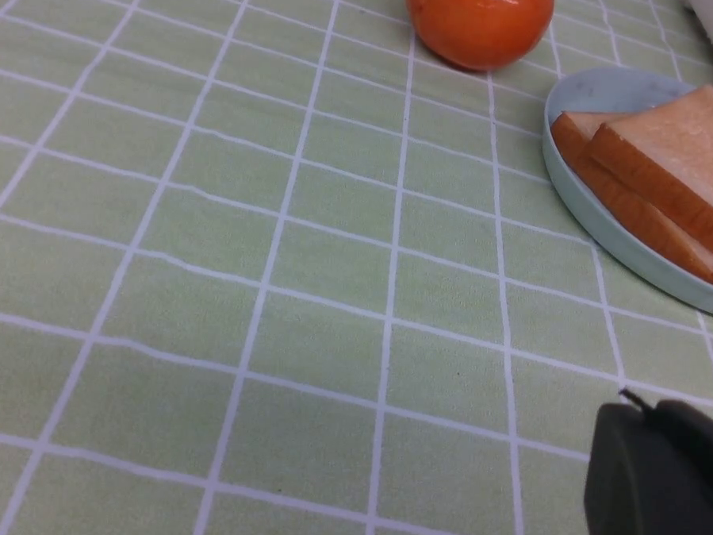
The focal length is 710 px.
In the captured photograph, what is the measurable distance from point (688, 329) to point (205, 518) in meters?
0.224

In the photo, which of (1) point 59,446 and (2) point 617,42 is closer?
(1) point 59,446

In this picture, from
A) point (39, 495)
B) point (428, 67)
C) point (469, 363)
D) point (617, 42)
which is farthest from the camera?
point (617, 42)

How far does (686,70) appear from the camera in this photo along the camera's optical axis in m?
0.522

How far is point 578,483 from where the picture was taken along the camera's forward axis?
23.7cm

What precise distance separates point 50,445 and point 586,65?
1.331ft

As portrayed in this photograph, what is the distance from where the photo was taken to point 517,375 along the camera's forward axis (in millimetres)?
262

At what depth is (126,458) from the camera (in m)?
0.197

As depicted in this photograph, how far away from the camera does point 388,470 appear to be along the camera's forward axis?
21.9 centimetres

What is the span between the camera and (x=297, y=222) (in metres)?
0.283

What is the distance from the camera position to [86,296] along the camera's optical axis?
0.229m

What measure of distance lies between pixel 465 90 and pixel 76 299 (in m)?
0.252

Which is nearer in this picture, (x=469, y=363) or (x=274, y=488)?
(x=274, y=488)

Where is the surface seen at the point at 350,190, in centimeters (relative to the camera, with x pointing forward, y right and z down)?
(30.7, -0.3, -3.3)

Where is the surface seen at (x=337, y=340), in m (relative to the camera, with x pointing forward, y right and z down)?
(0.247, -0.007, 0.025)

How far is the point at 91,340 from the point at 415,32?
0.288 m

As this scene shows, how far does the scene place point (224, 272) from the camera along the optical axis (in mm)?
254

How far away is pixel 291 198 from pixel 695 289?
0.582 feet

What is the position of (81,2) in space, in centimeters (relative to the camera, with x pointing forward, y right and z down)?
(34.3, -13.0, -12.5)

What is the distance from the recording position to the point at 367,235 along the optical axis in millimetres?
290

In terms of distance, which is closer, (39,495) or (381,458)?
(39,495)

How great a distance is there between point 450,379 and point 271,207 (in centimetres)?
9.8

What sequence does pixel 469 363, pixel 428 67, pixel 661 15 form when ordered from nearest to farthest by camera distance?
pixel 469 363
pixel 428 67
pixel 661 15
